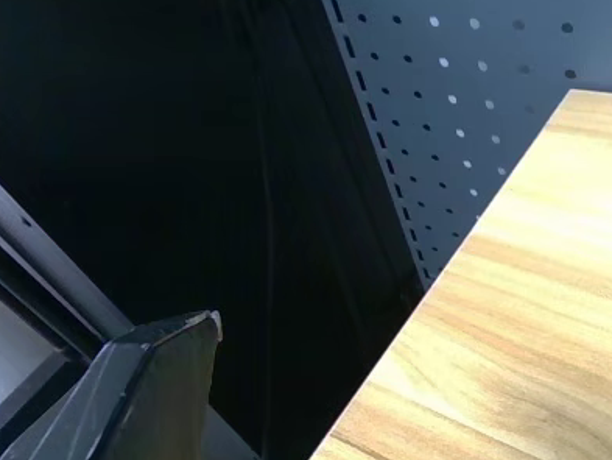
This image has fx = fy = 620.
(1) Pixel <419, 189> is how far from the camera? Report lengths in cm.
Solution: Its depth is about 58.7 centimeters.
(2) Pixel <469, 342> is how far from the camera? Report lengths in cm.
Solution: Its depth is about 23.9 centimeters.
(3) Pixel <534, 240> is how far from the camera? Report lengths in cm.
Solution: Its depth is about 26.2 centimeters.
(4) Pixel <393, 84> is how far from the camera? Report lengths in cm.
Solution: Its depth is about 49.4 centimeters.
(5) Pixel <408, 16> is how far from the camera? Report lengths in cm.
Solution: Its depth is about 42.6 centimeters.
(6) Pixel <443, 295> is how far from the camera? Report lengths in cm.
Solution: Its depth is about 26.5 centimeters.
